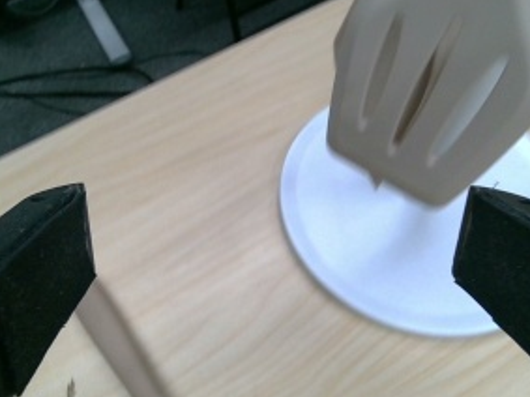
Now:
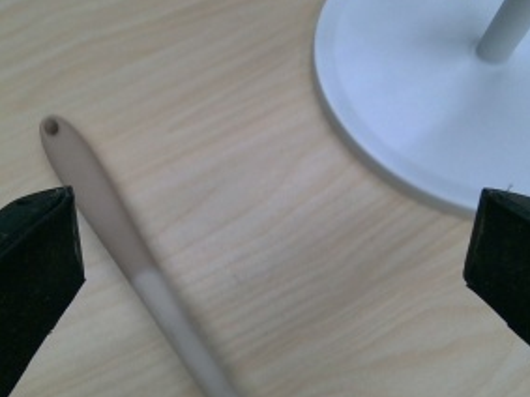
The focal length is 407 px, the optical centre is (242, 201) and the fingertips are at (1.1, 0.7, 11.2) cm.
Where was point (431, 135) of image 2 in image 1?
[375, 267]
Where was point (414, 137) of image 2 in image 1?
[362, 269]
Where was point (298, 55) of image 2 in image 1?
[268, 198]
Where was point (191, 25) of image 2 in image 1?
[180, 174]
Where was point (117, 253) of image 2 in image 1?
[129, 384]
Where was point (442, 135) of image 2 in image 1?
[384, 266]
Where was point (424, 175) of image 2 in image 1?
[370, 301]
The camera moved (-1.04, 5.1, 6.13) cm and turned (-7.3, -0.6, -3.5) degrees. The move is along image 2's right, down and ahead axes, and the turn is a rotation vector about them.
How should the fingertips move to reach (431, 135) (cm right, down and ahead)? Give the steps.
In image 1: (375, 267)
Lens distortion: small
With the camera's turn undone = (375, 267) rotated by (7.3, 0.6, 3.5) degrees = (375, 223)
Parallax in y = 223 - 135 = 88 px
Pixels from centre = 223 - 201 = 22 px
Depth = (focal length * move down - pixels from centre * move ahead) / parallax = (407 * 5.1 - 22 * 6.13) / 88 = (2075.7 - 134.86) / 88 = 1940.84 / 88 = 22.1 cm
Right of the camera = (x - centre x) * depth / focal length = (431 - 242) * 22.1 / 407 = 10.3 cm
Down from the camera = (y - centre y) * depth / focal length = (135 - 201) * 22.1 / 407 = -3.6 cm
Offset = (right, down, depth) - fingertips = (10.3, -3.6, 22.1) - (1.1, 0.7, 11.2) = (9.2, -4.3, 10.9) cm
Would closing now pinch that exact spot? no
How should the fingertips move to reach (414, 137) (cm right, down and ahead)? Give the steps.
In image 1: (362, 269)
Lens distortion: small
With the camera's turn undone = (362, 269) rotated by (7.3, 0.6, 3.5) degrees = (362, 224)
Parallax in y = 224 - 137 = 87 px
Pixels from centre = 224 - 201 = 23 px
Depth = (focal length * move down - pixels from centre * move ahead) / parallax = (407 * 5.1 - 23 * 6.13) / 87 = (2075.7 - 140.99) / 87 = 1934.71 / 87 = 22.2 cm
Right of the camera = (x - centre x) * depth / focal length = (414 - 242) * 22.2 / 407 = 9.4 cm
Down from the camera = (y - centre y) * depth / focal length = (137 - 201) * 22.2 / 407 = -3.5 cm
Offset = (right, down, depth) - fingertips = (9.4, -3.5, 22.2) - (1.1, 0.7, 11.2) = (8.3, -4.2, 11.0) cm
Would closing now pinch that exact spot? no
